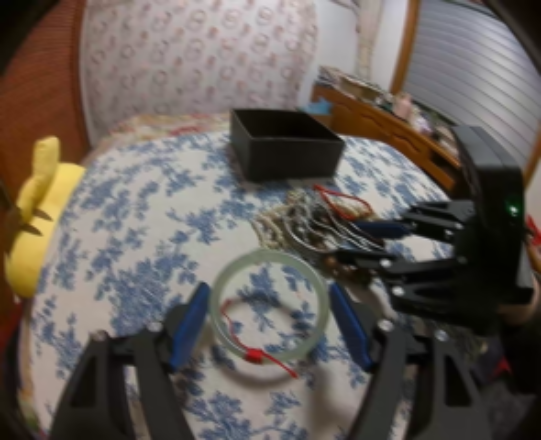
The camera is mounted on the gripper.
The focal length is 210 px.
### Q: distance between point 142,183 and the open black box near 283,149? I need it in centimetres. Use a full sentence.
Measured in 3D, the distance from point 142,183 to the open black box near 283,149 is 17.6 cm.

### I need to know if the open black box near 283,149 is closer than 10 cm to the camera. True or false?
False

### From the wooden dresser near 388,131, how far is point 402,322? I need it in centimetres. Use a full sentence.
The vector from the wooden dresser near 388,131 to point 402,322 has a length of 156.4 cm.

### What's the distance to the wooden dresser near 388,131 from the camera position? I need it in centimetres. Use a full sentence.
The picture puts the wooden dresser near 388,131 at a depth of 123.7 cm.

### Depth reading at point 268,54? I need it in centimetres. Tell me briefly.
Point 268,54 is at a depth of 149.3 cm.

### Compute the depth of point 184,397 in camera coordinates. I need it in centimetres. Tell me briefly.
Measured from the camera, point 184,397 is 9.0 cm away.

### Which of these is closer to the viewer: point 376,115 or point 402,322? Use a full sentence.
Of point 376,115 and point 402,322, the lower depth value goes to point 402,322.

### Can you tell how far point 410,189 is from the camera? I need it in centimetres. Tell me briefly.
Looking through the camera, point 410,189 is about 30.9 cm away.

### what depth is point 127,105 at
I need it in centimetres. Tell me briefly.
The camera depth at point 127,105 is 135.6 cm.

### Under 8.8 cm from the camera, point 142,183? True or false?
False

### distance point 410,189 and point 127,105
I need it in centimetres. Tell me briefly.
Point 410,189 and point 127,105 are 222.0 cm apart.

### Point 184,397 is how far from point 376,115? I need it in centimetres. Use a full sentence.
A string stretched from point 376,115 to point 184,397 would measure 180.8 cm.

